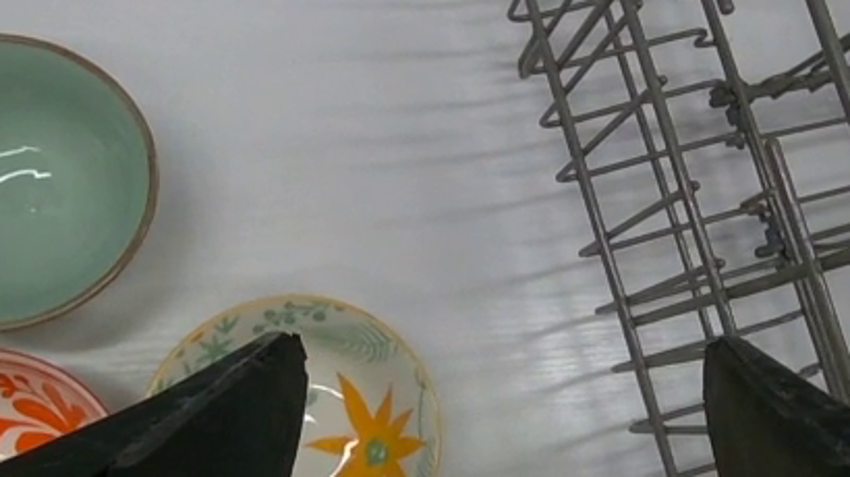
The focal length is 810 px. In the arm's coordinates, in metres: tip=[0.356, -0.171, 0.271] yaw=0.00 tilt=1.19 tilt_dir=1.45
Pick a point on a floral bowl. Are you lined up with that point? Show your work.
Floral bowl: at (370, 457)
Going straight down, the gripper lands at: (385, 435)
Error right in the picture ~ -0.005 m
Error up in the picture ~ -0.009 m
Picture right, in the arm's axes = (cos(yaw), sin(yaw)) = (cos(0.00), sin(0.00)) = (1.000, 0.000)
Picture up, in the arm's axes = (-sin(yaw), cos(yaw)) = (0.000, 1.000)
Move = error right * picture right + error up * picture up = -0.005 * (1.000, 0.000) + (-0.009) * (0.000, 1.000) = (-0.005, -0.009) m
New position = tip + move = (0.356, -0.171) + (-0.005, -0.009) = (0.351, -0.180) m
Distance to move = sqrt((-0.005)**2 + (-0.009)**2) = 0.010 m
Lined up (within 0.02 m)? 0.010 < 0.02, so yes
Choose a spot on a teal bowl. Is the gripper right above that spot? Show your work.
Teal bowl: at (15, 177)
Going straight down, the gripper lands at: (385, 435)
Error right in the picture ~ -0.165 m
Error up in the picture ~ 0.108 m
Picture right, in the arm's axes = (cos(yaw), sin(yaw)) = (cos(0.00), sin(0.00)) = (1.000, 0.000)
Picture up, in the arm's axes = (-sin(yaw), cos(yaw)) = (0.000, 1.000)
Move = error right * picture right + error up * picture up = -0.165 * (1.000, 0.000) + 0.108 * (0.000, 1.000) = (-0.165, 0.108) m
New position = tip + move = (0.356, -0.171) + (-0.165, 0.108) = (0.191, -0.063) m
Distance to move = sqrt((-0.165)**2 + 0.108**2) = 0.197 m
Lined up (within 0.02 m)? 0.197 >= 0.02, so no
